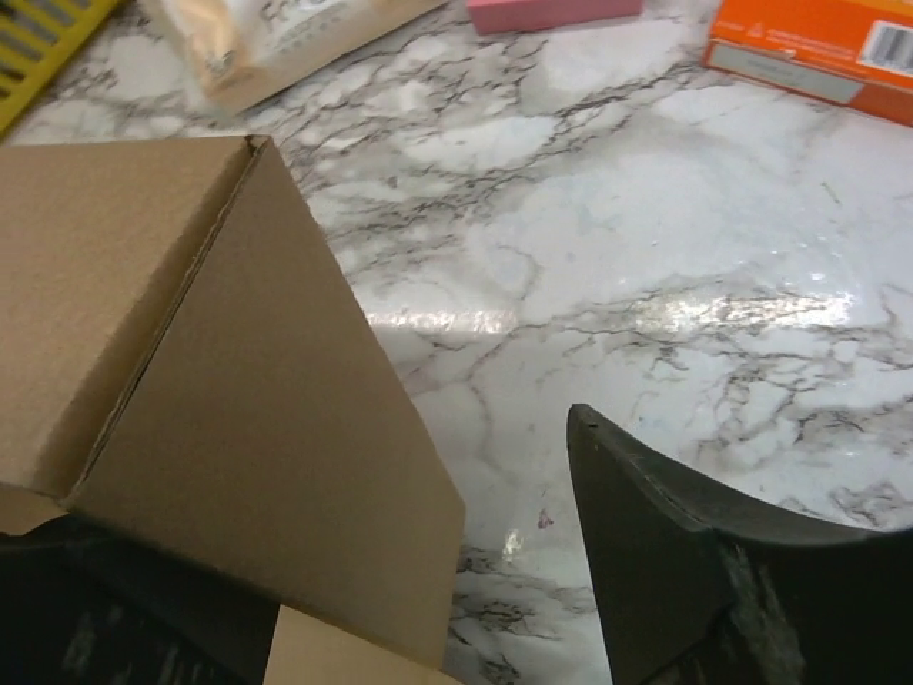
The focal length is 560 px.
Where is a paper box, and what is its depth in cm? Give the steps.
Position in the image: (204, 400)
Edges: (231, 139), (231, 575)
Span in the image = 575 − 139 = 436 px
Physical span ≈ 6.7 cm
Depth = focal length × physical span ÷ span in the image = 560 × 6.7 ÷ 436 = 8.6 cm
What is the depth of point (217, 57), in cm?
25.8
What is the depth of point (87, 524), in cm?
6.7
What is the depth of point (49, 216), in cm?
8.3
